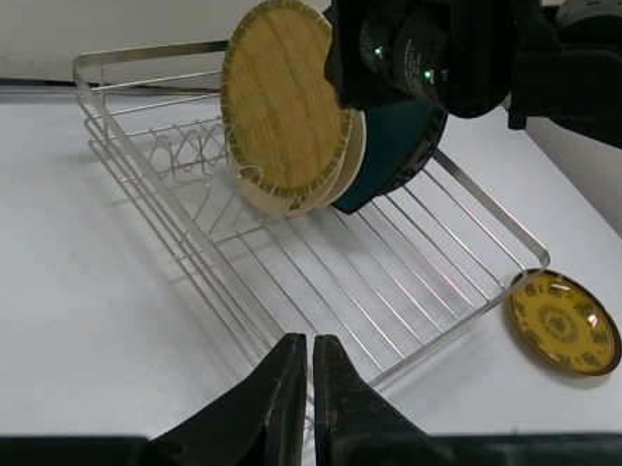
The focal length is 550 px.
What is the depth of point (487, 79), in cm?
28.7
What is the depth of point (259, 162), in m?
0.551
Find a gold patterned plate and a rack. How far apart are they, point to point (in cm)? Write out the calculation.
Gold patterned plate: at (284, 117), depth ≈ 52.3 cm
Rack: at (389, 278), depth ≈ 60.3 cm
Offset in the image plane ≈ 18.8 cm
Depth offset = 60.3 - 52.3 = 8.0 cm
Distance = sqrt(offset in the image plane^2 + depth offset^2) = sqrt(18.8^2 + 8.0^2) = 20.4 cm
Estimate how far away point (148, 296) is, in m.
0.486
